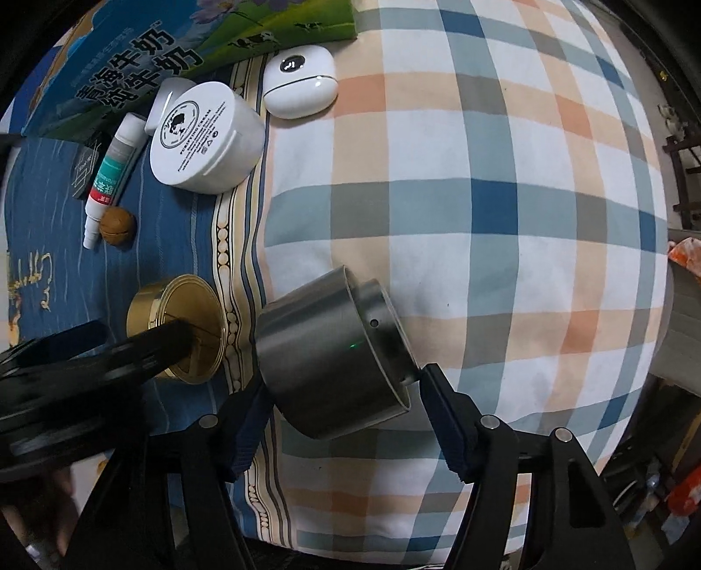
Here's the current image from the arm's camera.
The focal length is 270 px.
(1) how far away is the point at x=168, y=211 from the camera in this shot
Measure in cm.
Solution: 16.3 centimetres
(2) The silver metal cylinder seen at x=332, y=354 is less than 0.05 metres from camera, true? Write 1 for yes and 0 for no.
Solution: 0
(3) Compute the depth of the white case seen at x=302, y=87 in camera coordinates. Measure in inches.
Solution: 4.7 inches
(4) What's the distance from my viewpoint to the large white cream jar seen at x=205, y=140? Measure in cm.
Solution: 11.0 centimetres
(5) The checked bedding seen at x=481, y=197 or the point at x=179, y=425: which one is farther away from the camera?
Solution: the point at x=179, y=425
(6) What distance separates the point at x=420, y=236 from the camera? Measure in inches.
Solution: 5.5 inches
